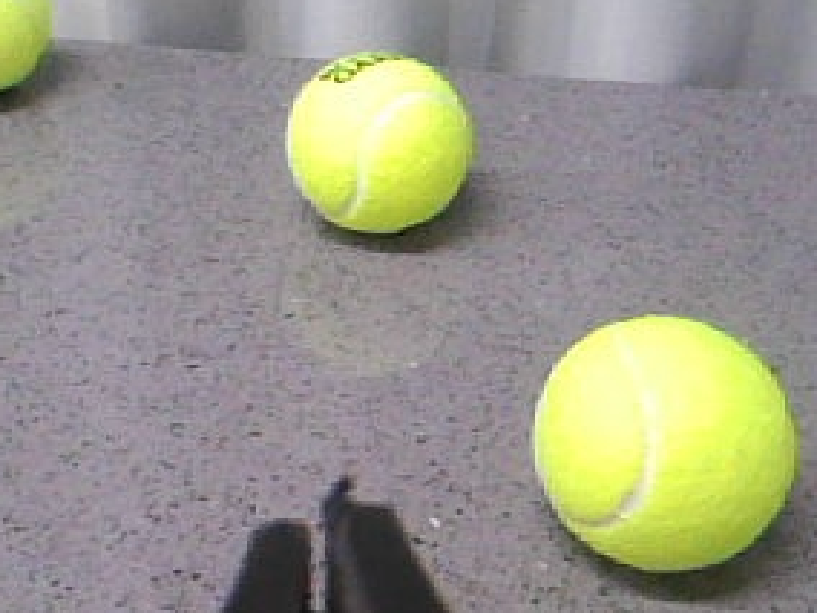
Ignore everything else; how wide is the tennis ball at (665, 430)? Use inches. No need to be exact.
Approx. 3 in.

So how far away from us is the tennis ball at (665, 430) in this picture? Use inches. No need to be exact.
Approx. 14 in.

